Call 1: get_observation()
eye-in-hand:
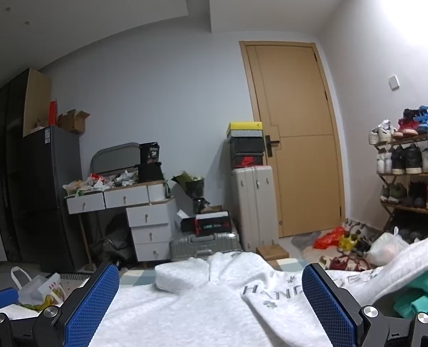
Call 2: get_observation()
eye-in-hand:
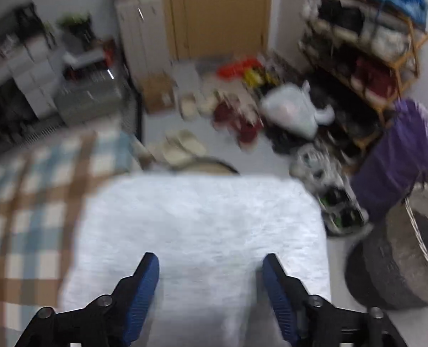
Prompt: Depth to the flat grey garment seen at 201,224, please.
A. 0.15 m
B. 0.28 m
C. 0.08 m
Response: A.

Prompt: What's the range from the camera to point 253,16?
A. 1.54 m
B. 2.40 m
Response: A.

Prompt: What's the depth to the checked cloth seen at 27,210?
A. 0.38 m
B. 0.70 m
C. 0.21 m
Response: A.

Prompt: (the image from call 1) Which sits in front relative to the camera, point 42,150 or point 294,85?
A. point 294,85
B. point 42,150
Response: B.

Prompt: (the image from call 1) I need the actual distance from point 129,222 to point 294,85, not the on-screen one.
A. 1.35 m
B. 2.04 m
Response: B.

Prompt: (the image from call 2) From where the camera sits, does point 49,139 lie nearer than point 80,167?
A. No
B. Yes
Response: A.

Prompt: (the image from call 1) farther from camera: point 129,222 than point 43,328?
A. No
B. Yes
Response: B.

